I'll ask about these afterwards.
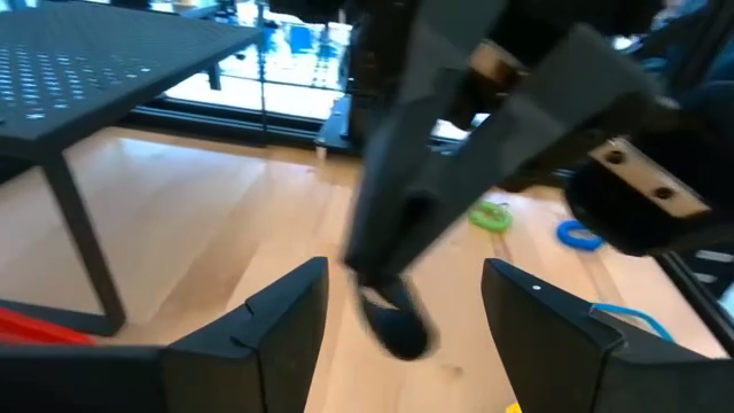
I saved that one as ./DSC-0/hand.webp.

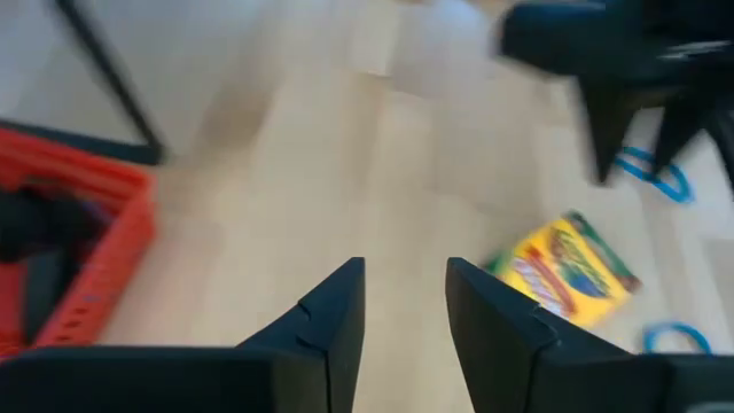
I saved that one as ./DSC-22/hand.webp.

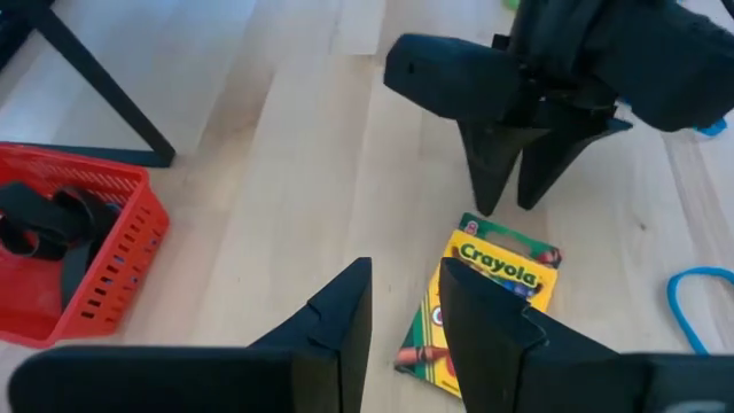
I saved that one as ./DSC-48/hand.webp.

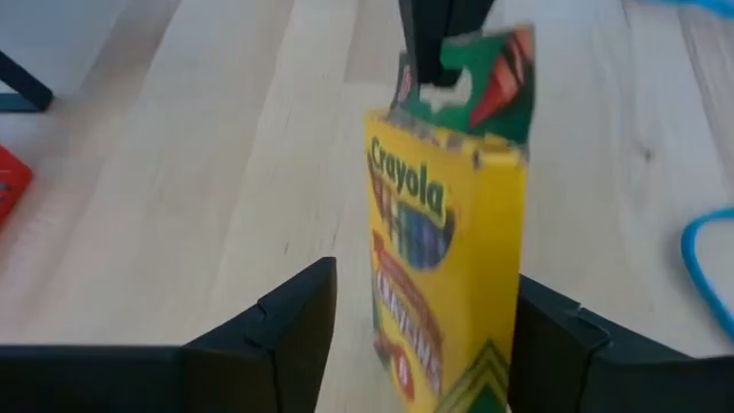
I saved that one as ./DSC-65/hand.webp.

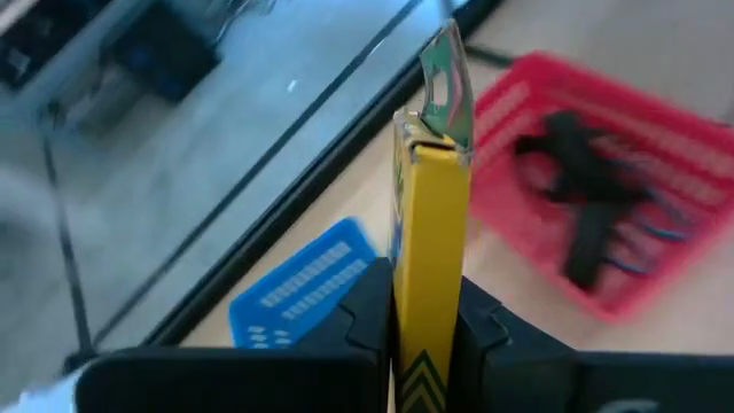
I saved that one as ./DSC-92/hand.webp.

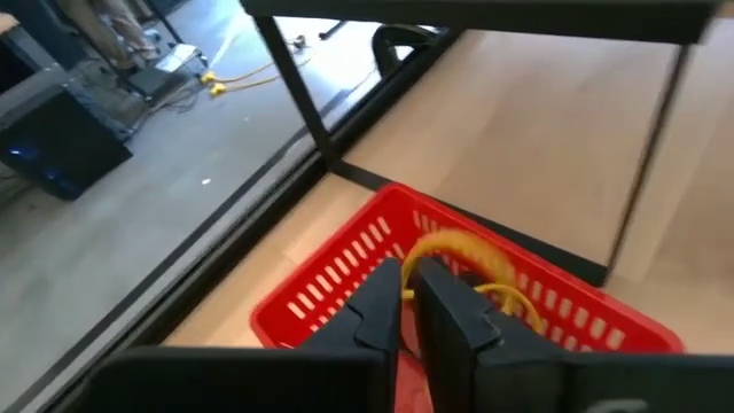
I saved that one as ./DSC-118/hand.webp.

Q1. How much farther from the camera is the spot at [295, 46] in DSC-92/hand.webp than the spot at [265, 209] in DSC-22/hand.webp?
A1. 1.851 m

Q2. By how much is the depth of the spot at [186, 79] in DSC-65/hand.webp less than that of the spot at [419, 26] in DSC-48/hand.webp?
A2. 0.120 m

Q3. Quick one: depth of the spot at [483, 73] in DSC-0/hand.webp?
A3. About 0.122 m

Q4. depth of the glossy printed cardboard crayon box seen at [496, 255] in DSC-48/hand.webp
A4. About 0.244 m

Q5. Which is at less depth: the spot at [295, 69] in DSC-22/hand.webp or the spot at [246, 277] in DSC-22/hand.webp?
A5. The spot at [246, 277] in DSC-22/hand.webp

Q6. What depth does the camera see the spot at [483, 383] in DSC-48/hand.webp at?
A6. About 0.075 m

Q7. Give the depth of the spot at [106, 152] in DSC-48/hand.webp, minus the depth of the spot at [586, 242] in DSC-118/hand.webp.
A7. 0.099 m

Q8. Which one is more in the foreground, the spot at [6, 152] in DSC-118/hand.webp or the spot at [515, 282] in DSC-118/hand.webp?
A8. The spot at [515, 282] in DSC-118/hand.webp

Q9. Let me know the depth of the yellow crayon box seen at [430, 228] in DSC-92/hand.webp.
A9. About 0.062 m

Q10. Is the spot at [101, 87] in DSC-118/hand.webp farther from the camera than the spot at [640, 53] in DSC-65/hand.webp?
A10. Yes

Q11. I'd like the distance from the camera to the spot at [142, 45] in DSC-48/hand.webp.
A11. About 0.381 m

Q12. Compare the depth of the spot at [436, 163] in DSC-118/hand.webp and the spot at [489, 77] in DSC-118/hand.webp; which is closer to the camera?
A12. The spot at [436, 163] in DSC-118/hand.webp

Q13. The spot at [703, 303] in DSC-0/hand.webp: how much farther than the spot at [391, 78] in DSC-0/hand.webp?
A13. About 0.241 m

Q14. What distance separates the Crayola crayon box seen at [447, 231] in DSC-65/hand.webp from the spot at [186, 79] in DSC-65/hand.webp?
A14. About 0.237 m

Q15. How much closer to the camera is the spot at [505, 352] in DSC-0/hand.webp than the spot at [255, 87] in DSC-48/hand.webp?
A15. 0.250 m

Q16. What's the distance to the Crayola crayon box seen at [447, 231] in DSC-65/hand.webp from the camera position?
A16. About 0.072 m

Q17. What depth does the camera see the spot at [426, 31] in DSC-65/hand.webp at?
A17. About 0.084 m

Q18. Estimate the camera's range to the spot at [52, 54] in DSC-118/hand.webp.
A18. About 2.509 m

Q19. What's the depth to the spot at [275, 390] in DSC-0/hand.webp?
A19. About 0.065 m

